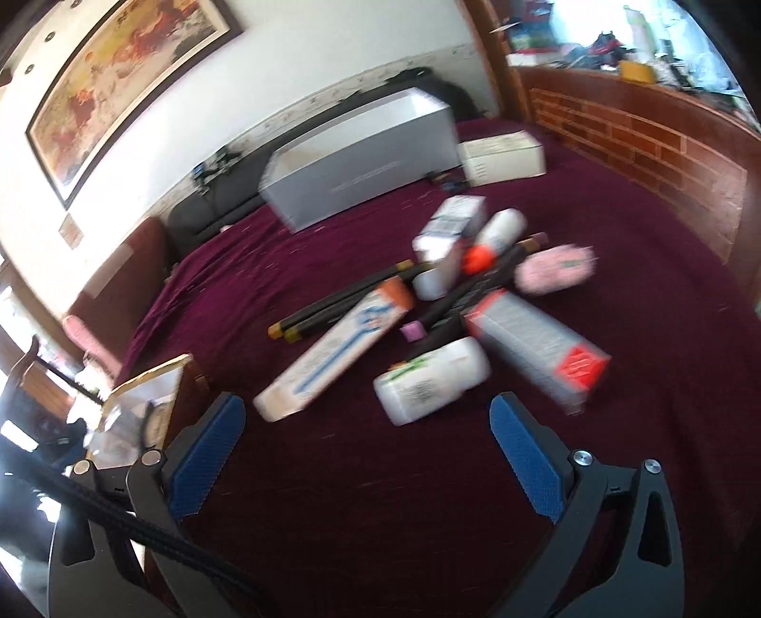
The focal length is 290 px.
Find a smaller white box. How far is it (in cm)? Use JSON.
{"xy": [504, 157], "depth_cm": 29.5}
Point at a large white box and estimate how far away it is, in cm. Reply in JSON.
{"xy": [362, 157], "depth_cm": 35.6}
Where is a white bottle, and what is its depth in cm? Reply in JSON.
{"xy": [431, 381], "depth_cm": 15.6}
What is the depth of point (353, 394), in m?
0.206
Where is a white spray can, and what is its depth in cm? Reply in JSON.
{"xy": [495, 233], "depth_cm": 22.4}
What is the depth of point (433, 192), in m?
0.361
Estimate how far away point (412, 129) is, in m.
0.329
